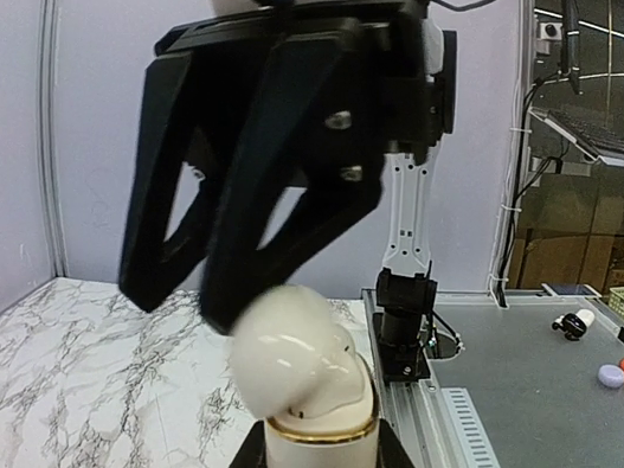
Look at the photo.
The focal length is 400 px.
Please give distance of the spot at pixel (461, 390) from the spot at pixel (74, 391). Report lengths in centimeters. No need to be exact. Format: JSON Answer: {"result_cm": 54}
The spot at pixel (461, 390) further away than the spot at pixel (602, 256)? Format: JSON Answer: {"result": false}
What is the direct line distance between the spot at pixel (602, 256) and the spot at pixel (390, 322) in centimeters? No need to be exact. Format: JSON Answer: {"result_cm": 285}
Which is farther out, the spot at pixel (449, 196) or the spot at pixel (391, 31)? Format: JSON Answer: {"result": "spot at pixel (449, 196)"}
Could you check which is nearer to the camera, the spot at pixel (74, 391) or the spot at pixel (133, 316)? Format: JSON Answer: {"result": "spot at pixel (74, 391)"}
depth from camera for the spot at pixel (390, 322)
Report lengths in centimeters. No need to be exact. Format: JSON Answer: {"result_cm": 59}
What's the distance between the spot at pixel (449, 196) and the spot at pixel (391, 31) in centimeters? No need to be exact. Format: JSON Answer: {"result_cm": 71}
